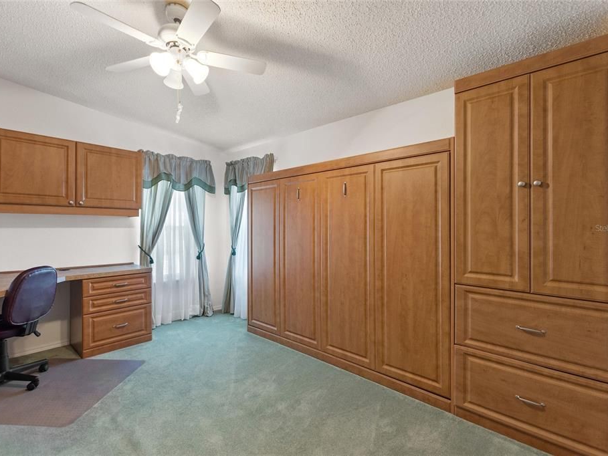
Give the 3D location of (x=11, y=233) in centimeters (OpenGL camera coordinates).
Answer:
(-295, -6, -285)

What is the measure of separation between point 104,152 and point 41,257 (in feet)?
4.30

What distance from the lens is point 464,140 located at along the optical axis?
2059 mm

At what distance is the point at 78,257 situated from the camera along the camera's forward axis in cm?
330

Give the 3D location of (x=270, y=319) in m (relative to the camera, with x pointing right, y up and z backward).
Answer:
(-0.40, -1.08, -3.48)

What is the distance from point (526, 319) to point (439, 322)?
21.3 inches

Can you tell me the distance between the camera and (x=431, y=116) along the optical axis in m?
2.93

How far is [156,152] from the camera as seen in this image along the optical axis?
3969 mm

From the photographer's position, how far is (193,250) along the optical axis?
440cm

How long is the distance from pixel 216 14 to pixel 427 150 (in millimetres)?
1669

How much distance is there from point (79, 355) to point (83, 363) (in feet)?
0.73

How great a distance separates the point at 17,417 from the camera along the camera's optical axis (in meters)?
1.94

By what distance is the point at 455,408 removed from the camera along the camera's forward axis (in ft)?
6.97

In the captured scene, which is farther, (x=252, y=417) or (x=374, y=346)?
(x=374, y=346)

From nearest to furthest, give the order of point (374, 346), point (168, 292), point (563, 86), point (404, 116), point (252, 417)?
point (563, 86) → point (252, 417) → point (374, 346) → point (404, 116) → point (168, 292)

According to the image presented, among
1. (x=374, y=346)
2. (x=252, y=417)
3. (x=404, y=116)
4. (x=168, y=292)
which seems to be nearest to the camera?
(x=252, y=417)

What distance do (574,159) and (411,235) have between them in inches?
40.9

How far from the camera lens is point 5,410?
2005 mm

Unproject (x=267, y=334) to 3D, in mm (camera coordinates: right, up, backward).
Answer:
(-446, -1270, -3510)

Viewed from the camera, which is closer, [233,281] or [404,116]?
[404,116]

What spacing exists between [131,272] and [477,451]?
336cm

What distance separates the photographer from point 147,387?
2389 mm
